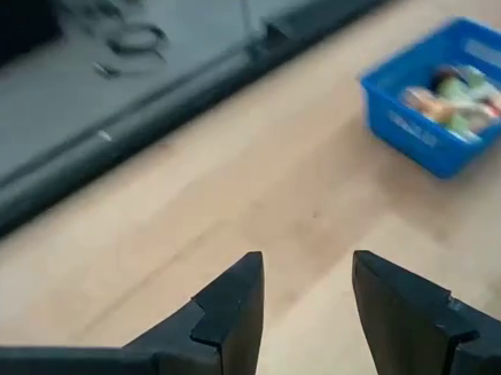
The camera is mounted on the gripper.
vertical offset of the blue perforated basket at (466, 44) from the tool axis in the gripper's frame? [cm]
up 8.4 centimeters
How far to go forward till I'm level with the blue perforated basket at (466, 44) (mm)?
roughly 312 millimeters
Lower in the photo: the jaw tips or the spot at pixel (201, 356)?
the spot at pixel (201, 356)
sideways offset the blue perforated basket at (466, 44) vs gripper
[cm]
right 18.6 centimeters
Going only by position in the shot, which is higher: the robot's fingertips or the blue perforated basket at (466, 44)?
the blue perforated basket at (466, 44)
